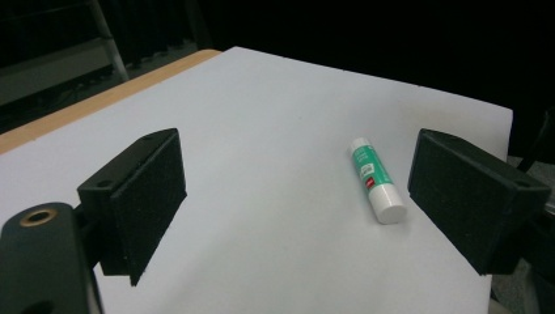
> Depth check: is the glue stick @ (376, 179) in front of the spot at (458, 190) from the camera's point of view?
no
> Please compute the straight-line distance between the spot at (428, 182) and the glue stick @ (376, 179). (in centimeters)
17.0 centimeters
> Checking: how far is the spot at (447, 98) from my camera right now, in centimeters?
41.0 centimeters
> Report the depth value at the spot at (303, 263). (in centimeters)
22.3 centimeters
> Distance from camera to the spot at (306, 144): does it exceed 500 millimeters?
no
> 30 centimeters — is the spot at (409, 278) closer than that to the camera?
yes
